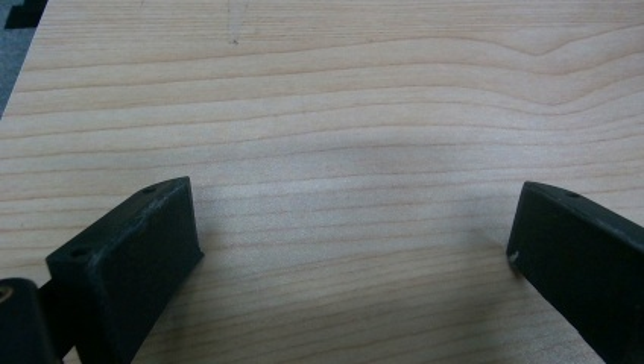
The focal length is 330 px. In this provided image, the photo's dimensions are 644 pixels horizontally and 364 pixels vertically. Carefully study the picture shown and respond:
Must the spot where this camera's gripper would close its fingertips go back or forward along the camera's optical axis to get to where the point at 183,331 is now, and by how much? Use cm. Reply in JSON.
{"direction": "back", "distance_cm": 2.1}

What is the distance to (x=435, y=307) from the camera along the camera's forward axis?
0.11m

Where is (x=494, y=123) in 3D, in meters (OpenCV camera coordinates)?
(0.072, -0.025, 0.137)

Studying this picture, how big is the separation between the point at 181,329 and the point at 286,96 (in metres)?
0.09

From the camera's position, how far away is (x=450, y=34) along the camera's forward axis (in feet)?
0.50

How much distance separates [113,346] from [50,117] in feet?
0.37

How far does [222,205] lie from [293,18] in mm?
93

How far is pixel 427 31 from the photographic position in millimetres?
153

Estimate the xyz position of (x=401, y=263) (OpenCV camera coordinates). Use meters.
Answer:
(0.027, 0.028, 0.114)

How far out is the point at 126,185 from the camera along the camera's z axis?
0.12 metres

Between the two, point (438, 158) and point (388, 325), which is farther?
point (438, 158)

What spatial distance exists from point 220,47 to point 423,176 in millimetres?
104

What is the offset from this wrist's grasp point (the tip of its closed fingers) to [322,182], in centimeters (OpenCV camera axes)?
(-0.9, -0.7, 1.0)

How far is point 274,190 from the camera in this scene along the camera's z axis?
0.402 ft

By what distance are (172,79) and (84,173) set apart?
0.05 metres

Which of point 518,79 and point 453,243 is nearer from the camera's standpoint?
point 453,243

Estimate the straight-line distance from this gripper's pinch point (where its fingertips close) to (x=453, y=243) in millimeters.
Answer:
40

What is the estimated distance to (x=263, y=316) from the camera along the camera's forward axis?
0.11 meters

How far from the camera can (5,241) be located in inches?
4.39

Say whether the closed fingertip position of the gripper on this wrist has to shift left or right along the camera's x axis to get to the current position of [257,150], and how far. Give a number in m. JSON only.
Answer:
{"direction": "left", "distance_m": 0.035}

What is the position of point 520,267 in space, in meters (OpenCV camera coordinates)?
(0.056, 0.024, 0.092)

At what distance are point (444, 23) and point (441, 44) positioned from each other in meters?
0.01

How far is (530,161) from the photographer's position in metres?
0.13

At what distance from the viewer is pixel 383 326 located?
0.348ft
